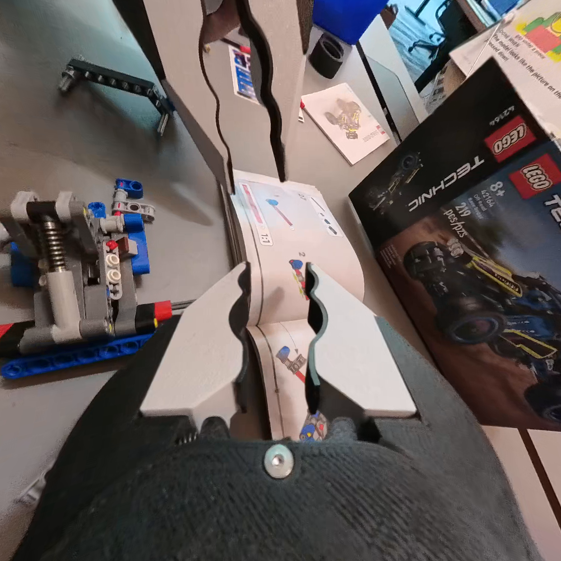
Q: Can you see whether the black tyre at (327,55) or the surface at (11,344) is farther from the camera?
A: the black tyre at (327,55)
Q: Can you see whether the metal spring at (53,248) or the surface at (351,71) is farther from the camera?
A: the surface at (351,71)
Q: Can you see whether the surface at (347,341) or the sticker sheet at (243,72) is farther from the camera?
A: the sticker sheet at (243,72)
